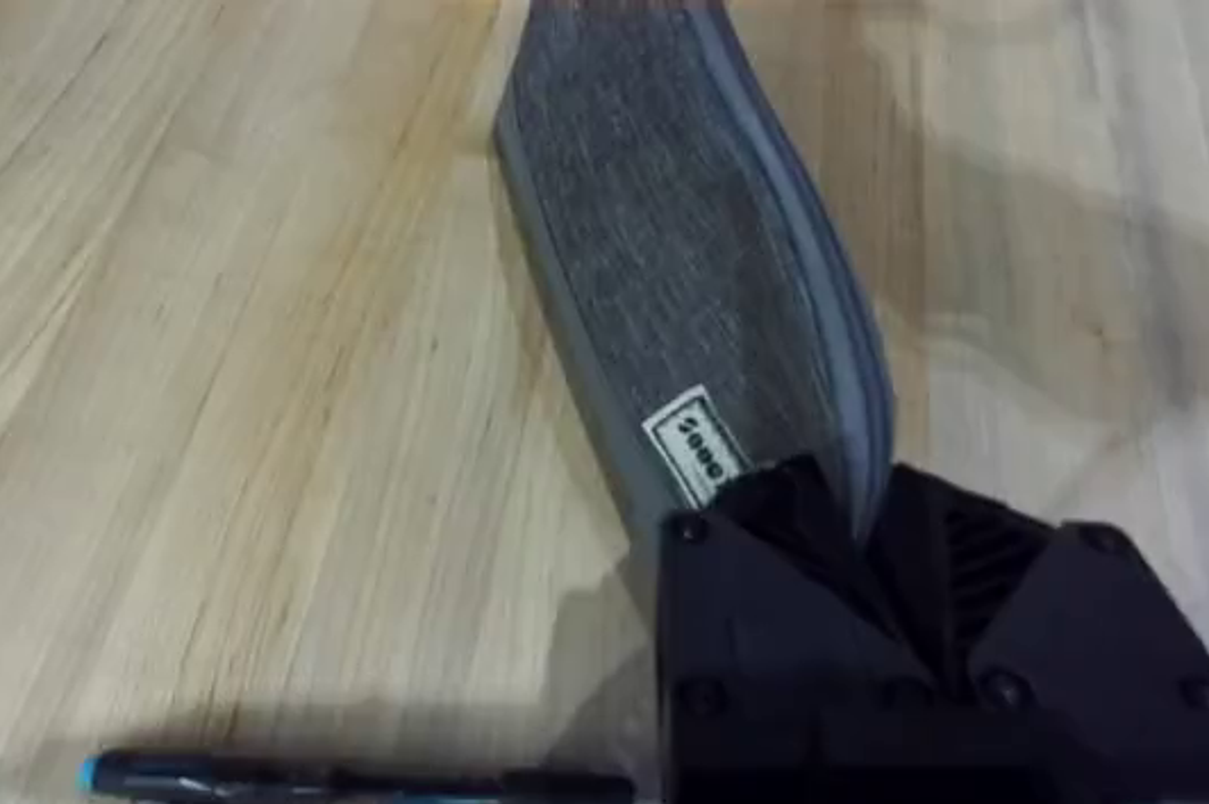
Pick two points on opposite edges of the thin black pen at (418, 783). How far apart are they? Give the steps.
True size ~ 12.8 cm
Edge pixels: (80, 783), (630, 783)
Size in pixels = 630 - 80 = 550 px
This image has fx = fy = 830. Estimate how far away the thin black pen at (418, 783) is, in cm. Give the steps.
Depth = focal length * true size / size in pixels = 830 * 12.8 / 550 = 19.3 cm
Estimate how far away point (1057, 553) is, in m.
0.127
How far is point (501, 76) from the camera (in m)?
0.316
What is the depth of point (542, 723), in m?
0.223
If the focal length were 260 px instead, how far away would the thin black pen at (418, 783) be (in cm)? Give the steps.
Depth = focal length * true size / size in pixels = 260 * 12.8 / 550 = 6.1 cm
